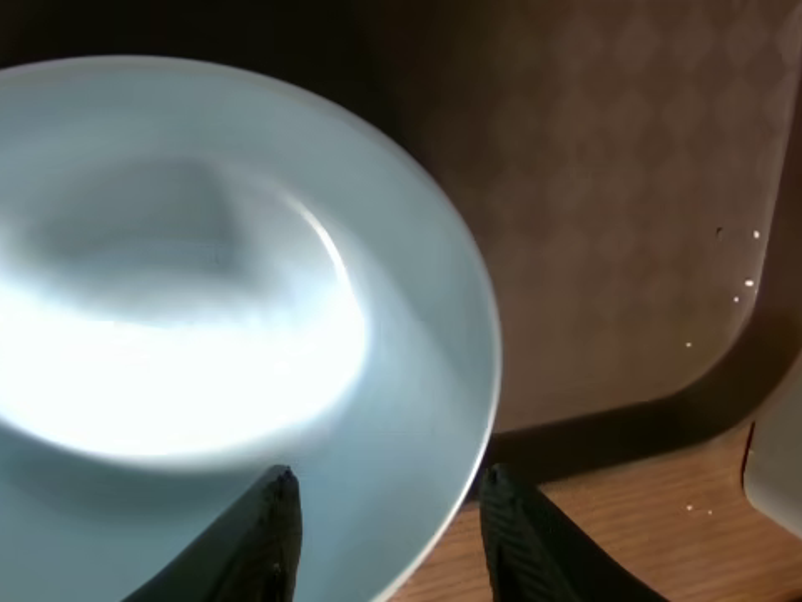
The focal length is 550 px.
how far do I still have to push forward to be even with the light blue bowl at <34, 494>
Around 18 millimetres to go.
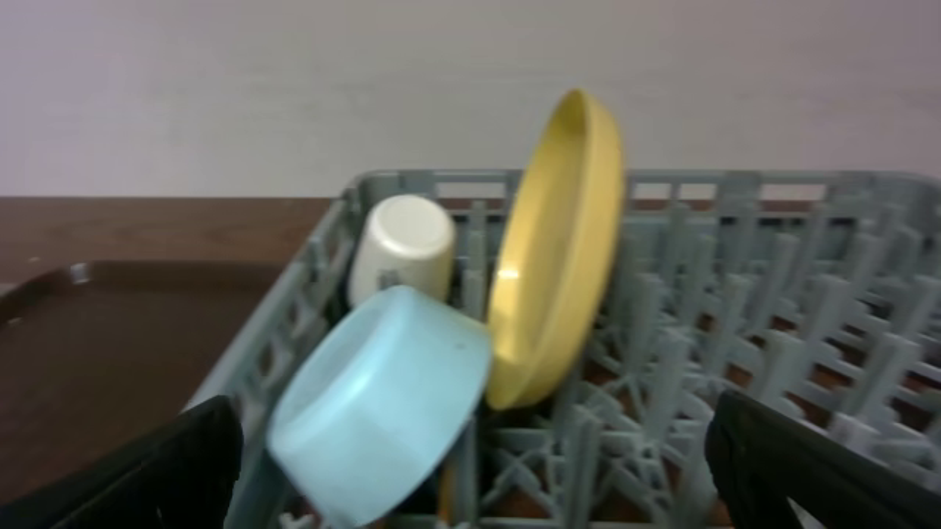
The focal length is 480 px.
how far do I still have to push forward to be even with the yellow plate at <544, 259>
Around 237 millimetres to go.
